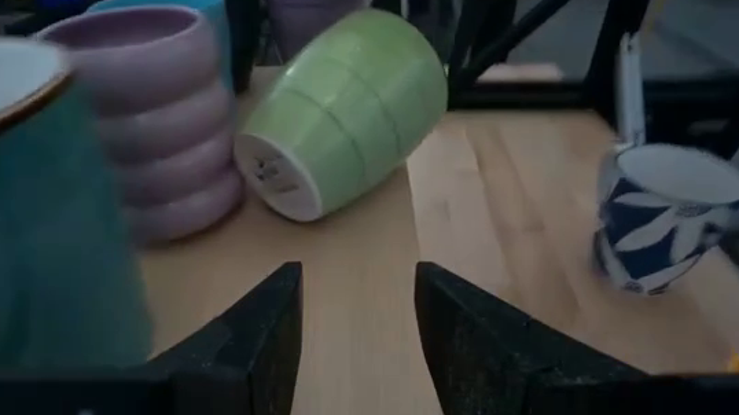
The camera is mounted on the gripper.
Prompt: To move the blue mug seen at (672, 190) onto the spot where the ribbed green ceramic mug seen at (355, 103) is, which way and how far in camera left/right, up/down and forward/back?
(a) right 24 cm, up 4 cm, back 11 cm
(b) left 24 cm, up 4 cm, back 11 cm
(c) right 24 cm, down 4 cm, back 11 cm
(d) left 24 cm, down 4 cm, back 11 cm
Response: b

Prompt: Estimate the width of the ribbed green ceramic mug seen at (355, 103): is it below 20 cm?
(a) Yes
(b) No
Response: a

